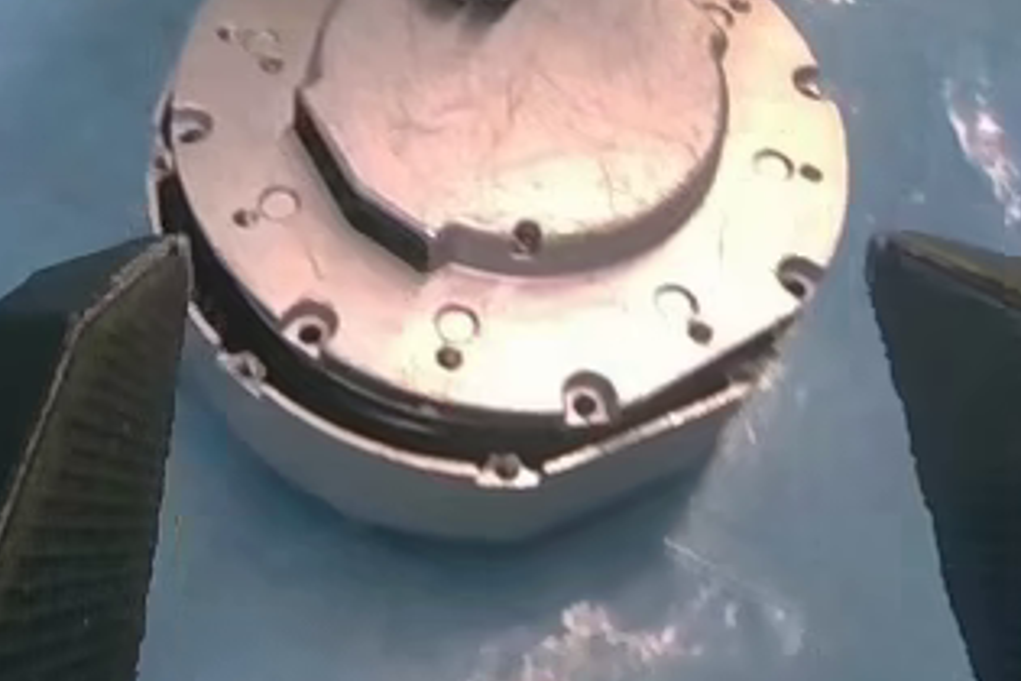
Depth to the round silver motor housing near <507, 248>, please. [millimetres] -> Looks like 155 mm.
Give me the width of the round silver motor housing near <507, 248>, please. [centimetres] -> About 8.9 cm across.
